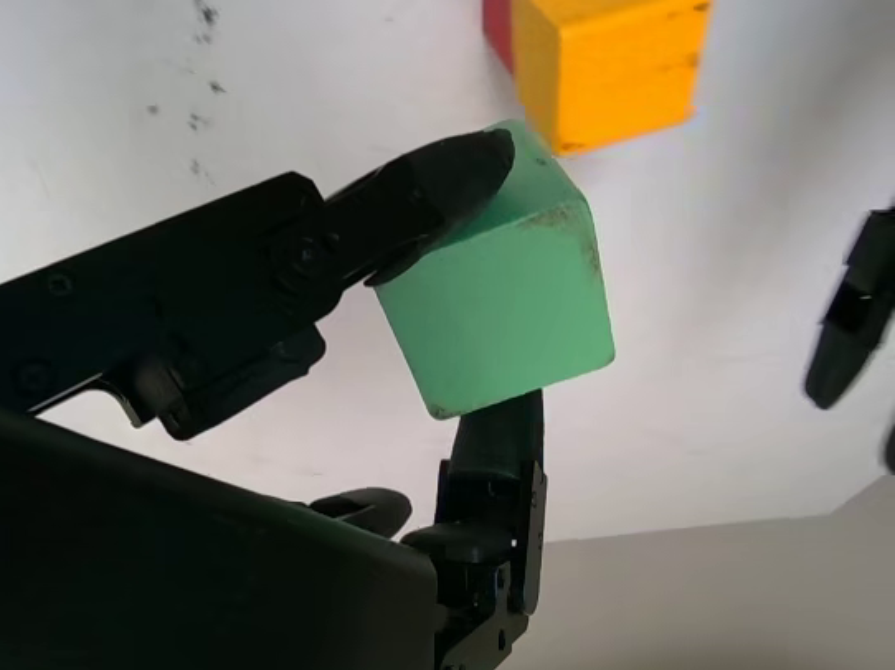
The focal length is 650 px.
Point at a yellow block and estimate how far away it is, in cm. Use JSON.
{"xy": [603, 66], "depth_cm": 20.9}
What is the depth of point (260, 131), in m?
0.31
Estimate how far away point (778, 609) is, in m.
0.98
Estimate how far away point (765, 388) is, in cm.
59.9
